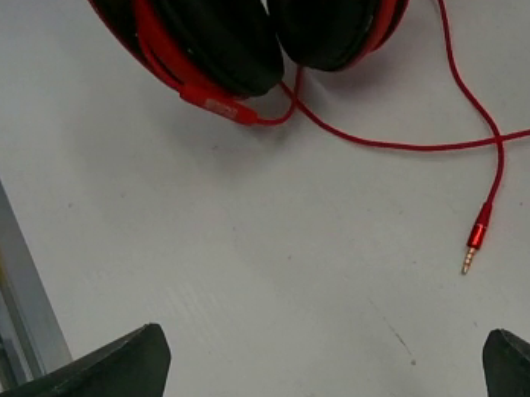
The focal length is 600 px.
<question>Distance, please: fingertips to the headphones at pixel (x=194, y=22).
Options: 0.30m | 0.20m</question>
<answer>0.20m</answer>
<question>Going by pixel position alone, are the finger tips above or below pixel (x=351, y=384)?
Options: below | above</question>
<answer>above</answer>
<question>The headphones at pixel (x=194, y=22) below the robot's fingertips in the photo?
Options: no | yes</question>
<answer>no</answer>
